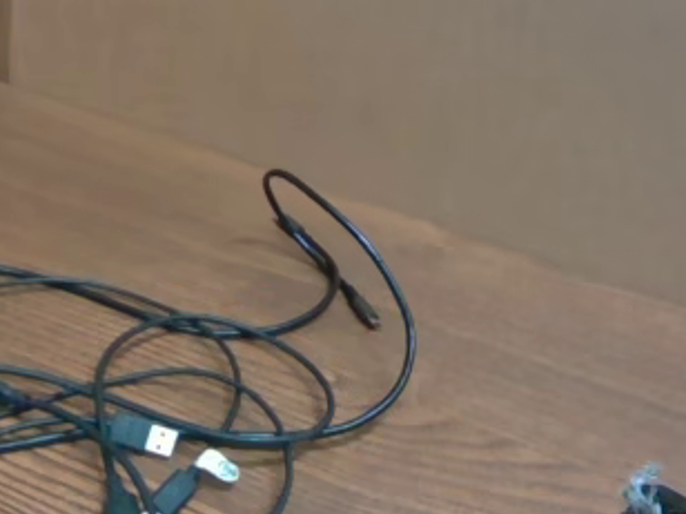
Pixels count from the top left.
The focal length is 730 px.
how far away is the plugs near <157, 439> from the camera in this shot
32.4 cm
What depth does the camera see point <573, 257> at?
62.1 cm
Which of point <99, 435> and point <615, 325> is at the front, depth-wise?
point <99, 435>
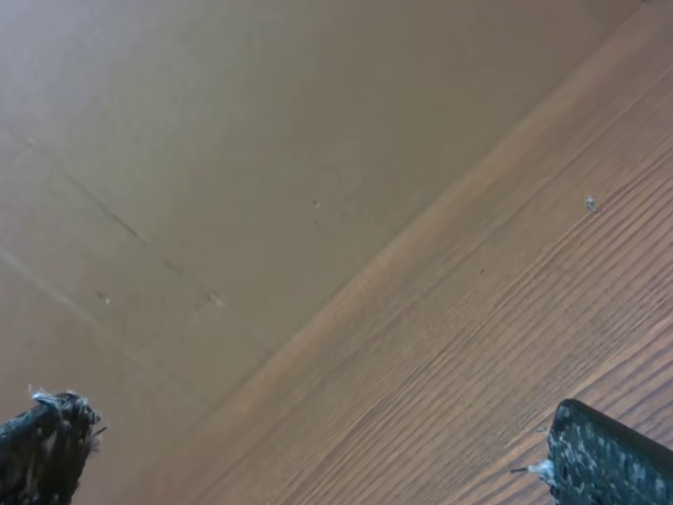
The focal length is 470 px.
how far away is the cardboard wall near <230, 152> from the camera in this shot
58.8 cm
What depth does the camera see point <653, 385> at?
24.9 cm
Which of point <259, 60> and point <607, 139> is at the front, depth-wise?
point <607, 139>
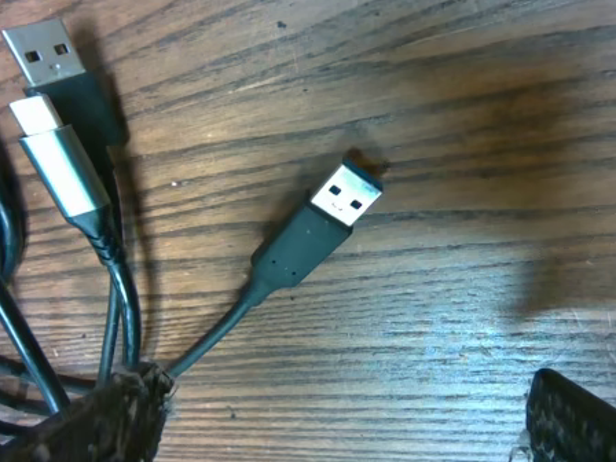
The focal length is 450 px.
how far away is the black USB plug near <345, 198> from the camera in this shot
10.3 cm
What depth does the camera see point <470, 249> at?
10.4 cm
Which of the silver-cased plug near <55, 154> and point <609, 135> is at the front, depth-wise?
point <609, 135>
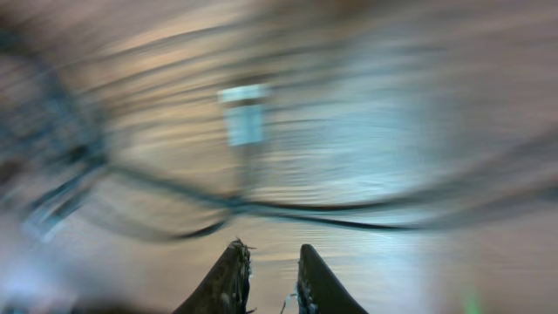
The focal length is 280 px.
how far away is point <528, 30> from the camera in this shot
7.5 cm
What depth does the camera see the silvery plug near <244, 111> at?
11.9 cm
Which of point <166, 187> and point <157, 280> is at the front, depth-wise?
point <166, 187>
